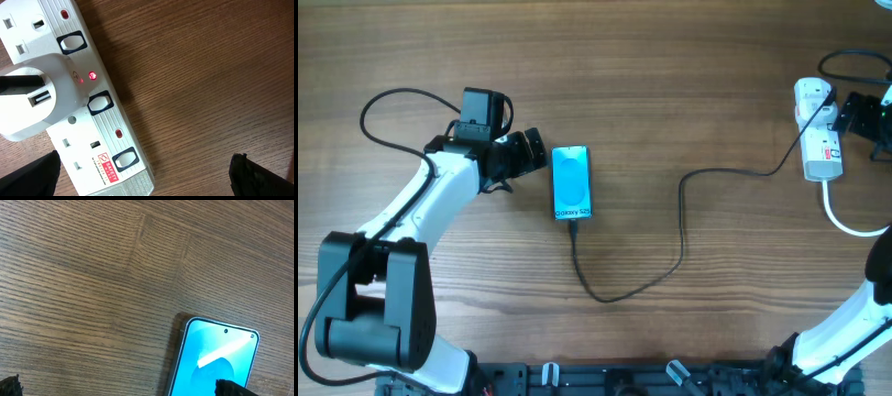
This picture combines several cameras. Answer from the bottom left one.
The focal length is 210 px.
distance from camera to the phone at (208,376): 161 mm
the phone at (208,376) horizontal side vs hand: Right
